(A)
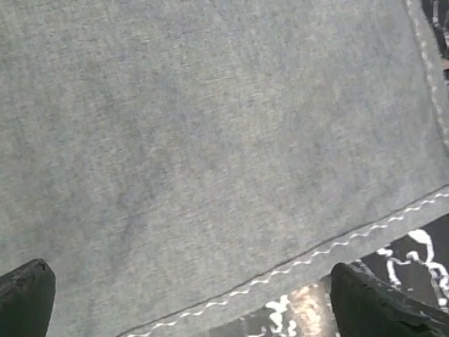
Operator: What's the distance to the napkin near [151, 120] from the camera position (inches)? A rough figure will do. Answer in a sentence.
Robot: It's roughly 15 in from the lens.
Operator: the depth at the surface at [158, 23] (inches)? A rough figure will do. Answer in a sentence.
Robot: I'd say 16 in.
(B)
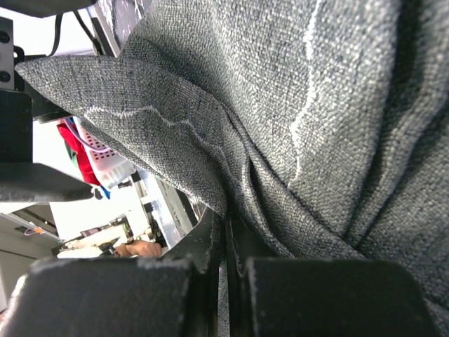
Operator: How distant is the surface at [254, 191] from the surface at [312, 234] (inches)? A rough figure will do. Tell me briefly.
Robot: Around 1 in.
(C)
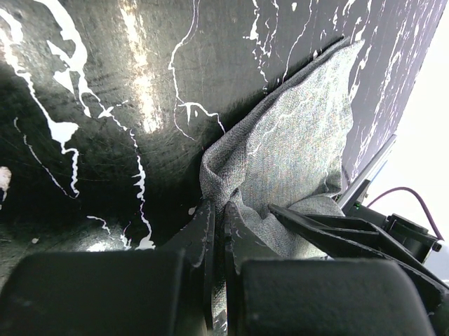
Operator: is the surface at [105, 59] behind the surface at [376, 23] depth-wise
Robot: nope
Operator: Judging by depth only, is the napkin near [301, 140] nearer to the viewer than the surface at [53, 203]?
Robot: nope
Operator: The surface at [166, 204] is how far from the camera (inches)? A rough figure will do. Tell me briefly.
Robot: Approximately 5 in.
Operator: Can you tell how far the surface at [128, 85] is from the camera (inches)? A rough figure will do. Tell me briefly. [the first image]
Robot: Around 15 in.
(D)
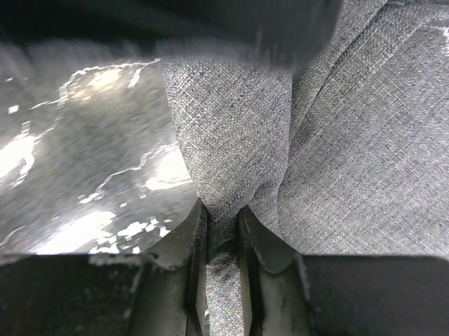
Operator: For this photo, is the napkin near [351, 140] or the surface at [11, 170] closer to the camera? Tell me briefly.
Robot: The napkin near [351, 140], it seems.
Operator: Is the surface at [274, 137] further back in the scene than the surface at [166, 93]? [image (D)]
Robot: nope
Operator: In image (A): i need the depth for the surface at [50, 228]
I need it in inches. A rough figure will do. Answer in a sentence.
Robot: Its depth is about 13 in.
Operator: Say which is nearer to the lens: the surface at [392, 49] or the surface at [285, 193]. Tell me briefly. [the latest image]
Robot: the surface at [392, 49]
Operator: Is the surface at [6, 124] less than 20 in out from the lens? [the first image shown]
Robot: yep
